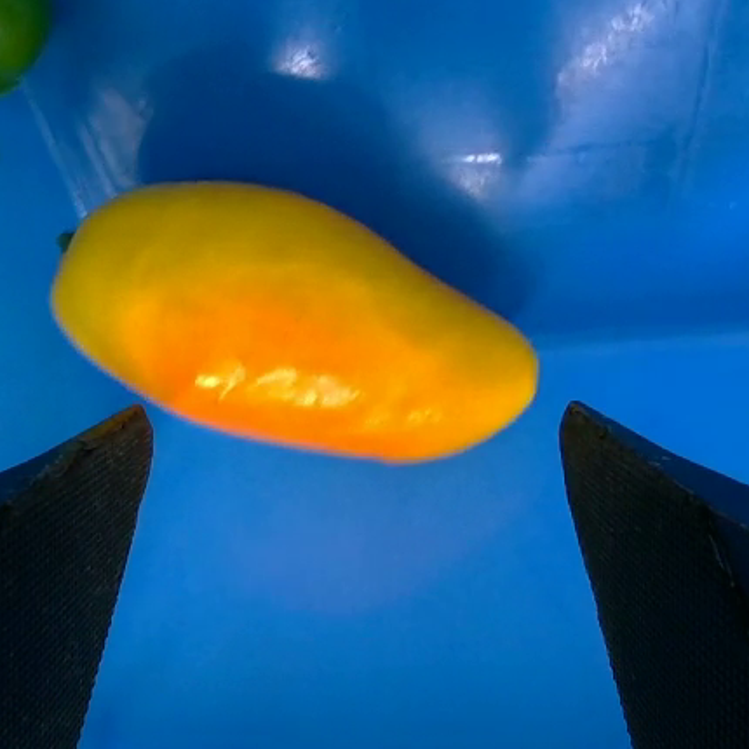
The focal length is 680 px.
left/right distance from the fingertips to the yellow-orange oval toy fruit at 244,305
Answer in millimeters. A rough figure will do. left by 21 millimetres
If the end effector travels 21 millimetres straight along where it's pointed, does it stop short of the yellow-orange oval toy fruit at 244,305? no
